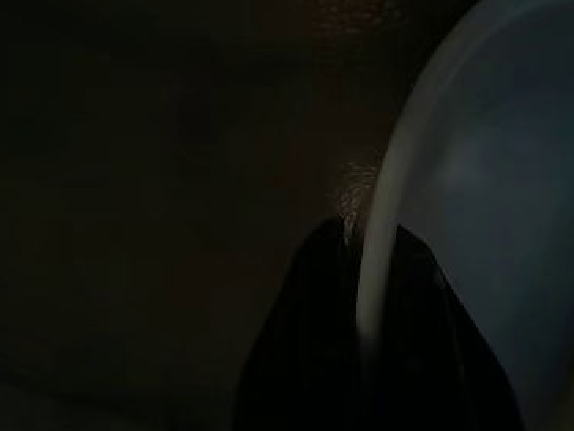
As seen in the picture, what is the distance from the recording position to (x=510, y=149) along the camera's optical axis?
11.9 cm

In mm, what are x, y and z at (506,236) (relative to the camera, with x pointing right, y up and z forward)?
(43, -4, 123)

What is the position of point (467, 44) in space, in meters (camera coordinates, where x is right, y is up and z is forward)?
(0.032, 0.030, 0.108)

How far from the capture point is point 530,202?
0.405 feet

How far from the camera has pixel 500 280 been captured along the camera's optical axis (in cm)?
12.4

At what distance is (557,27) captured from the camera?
11.0 centimetres

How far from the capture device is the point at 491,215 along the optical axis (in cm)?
12.1

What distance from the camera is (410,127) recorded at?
87mm

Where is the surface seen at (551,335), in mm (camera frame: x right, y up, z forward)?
(54, -24, 128)

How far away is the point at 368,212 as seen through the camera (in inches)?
3.58

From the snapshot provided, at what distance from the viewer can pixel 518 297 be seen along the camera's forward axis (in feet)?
0.41

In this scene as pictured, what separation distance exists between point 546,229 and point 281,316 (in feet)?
0.23

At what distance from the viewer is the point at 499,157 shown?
0.12 meters
